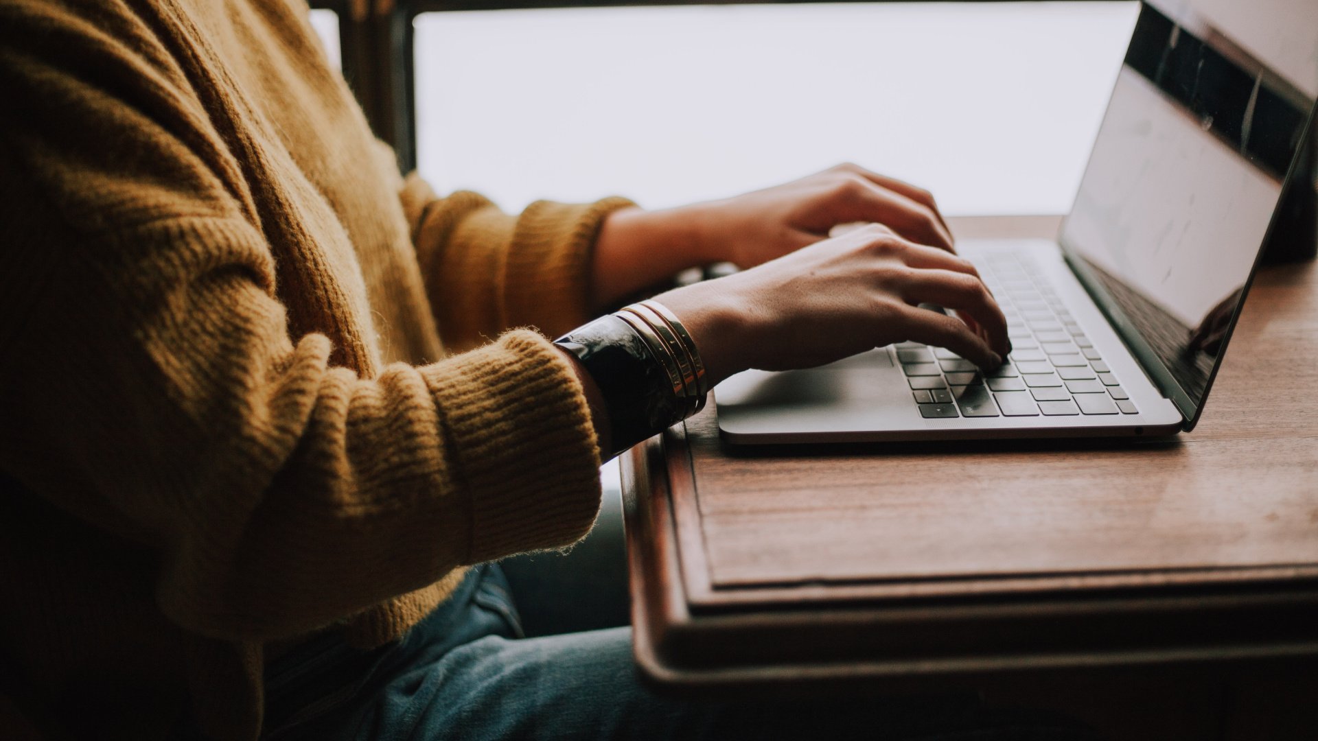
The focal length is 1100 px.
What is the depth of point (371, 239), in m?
0.619
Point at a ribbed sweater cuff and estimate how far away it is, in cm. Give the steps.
Position in the image: (518, 443)
Edge pixels: (494, 343), (542, 546)
Apparent size = sqrt((542 - 494)**2 + (546 - 343)**2) = 209 px
Actual size ~ 8.8 cm
Depth = focal length * actual size / apparent size = 1100 * 8.8 / 209 = 46.3 cm
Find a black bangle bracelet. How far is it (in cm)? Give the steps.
Position in the image: (625, 379)
Edge pixels: (591, 322), (657, 433)
Apparent size = sqrt((657 - 591)**2 + (433 - 322)**2) = 129 px
Actual size ~ 5.8 cm
Depth = focal length * actual size / apparent size = 1100 * 5.8 / 129 = 49.5 cm
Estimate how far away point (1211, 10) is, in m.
0.573
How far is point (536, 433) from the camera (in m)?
0.465
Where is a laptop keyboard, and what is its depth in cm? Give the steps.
Position in the image: (1028, 367)
Edge pixels: (899, 361), (1102, 359)
Apparent size = sqrt((1102 - 899)**2 + (361 - 359)**2) = 203 px
Actual size ~ 10.2 cm
Depth = focal length * actual size / apparent size = 1100 * 10.2 / 203 = 55.3 cm
